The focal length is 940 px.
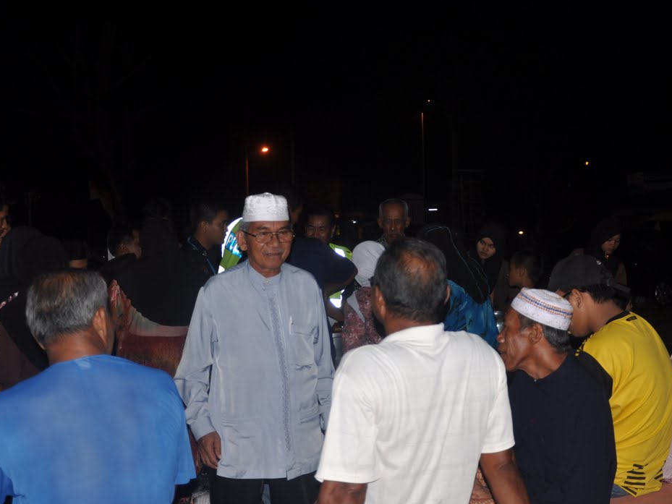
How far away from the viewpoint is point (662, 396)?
4.90m

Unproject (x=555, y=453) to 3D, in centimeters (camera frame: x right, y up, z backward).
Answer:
(100, -92, -424)

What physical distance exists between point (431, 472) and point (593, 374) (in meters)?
1.32

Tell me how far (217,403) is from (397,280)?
1.32 m

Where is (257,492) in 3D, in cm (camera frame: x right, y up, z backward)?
(-34, -106, -423)

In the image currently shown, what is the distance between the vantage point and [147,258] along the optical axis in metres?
5.59

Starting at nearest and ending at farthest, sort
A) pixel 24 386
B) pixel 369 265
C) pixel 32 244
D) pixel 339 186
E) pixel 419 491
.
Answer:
pixel 24 386 → pixel 419 491 → pixel 32 244 → pixel 369 265 → pixel 339 186

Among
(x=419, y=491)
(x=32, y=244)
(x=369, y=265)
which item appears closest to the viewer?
(x=419, y=491)

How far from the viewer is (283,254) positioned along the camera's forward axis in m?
4.35

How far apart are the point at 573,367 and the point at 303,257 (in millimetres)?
2389

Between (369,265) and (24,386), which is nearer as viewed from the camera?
(24,386)

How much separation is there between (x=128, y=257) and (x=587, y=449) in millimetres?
3336

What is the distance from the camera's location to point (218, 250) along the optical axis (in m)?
7.17

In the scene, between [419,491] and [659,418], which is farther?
[659,418]

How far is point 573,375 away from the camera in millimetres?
4202

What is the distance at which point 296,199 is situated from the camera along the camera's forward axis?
6.80 meters

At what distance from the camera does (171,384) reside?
308cm

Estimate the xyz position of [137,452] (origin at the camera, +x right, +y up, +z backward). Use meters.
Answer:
(-0.60, -0.61, -2.93)

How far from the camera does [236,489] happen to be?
420 centimetres

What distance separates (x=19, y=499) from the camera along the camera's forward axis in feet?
9.40

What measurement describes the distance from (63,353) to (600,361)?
2896 millimetres

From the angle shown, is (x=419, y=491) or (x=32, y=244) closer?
(x=419, y=491)

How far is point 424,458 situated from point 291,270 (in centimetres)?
139
